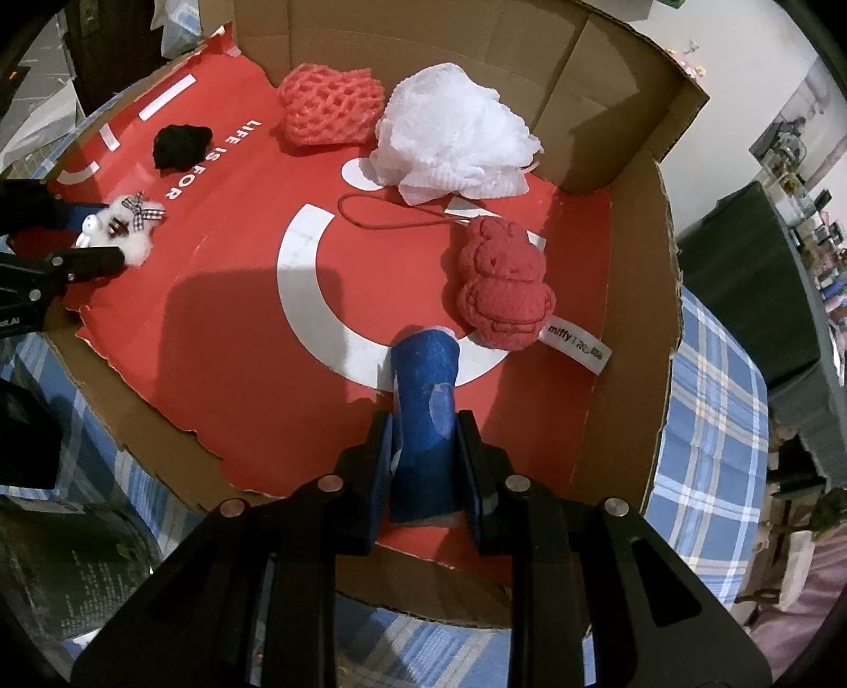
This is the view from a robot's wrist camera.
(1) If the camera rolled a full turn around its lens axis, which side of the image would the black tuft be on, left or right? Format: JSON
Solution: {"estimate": "left"}
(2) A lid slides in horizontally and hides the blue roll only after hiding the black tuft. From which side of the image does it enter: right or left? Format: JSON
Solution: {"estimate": "left"}
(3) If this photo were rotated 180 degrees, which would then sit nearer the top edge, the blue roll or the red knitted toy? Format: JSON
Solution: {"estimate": "the blue roll"}
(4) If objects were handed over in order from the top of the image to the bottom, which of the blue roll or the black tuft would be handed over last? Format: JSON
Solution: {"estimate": "the blue roll"}
